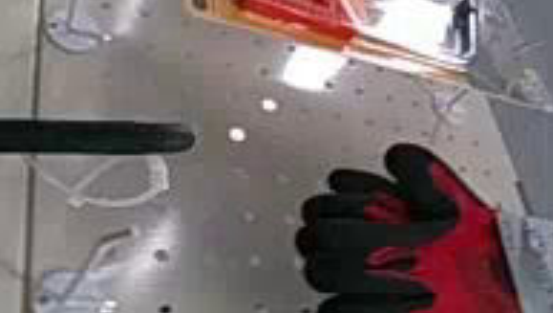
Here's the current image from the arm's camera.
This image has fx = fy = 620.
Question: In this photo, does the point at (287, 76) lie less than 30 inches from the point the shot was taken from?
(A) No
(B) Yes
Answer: B

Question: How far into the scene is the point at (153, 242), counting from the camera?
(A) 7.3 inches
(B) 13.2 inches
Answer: B

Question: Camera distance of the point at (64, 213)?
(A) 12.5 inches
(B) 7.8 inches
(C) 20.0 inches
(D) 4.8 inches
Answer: A

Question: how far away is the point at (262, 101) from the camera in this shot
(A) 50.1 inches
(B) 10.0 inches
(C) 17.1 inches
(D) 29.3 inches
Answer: C

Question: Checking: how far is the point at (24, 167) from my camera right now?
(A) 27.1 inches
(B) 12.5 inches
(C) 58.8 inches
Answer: B

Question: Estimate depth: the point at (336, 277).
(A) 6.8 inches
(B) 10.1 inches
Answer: B

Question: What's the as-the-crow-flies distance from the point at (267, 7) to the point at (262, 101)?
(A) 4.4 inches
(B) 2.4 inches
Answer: A

